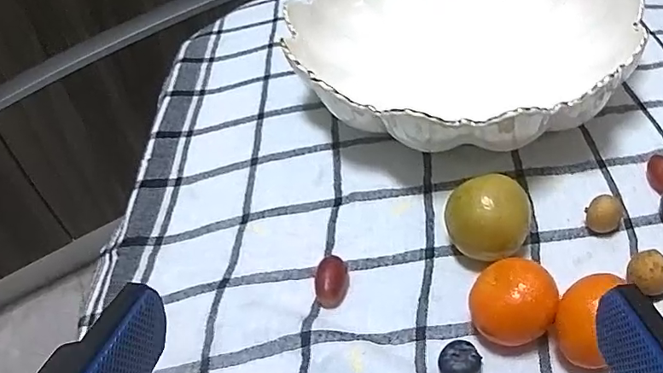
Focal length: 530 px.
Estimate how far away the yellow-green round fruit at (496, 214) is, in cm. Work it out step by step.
Actual span ≈ 4.7 cm
Endpoints: (446, 229), (530, 205)
Apparent span = √((530 − 446)² + (229 − 205)²) = 87 px
Depth = focal length × actual span / apparent span = 530 × 4.7 / 87 = 28.6 cm
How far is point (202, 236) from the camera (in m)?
0.332
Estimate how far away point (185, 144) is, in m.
0.401
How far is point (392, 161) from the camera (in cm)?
36.6
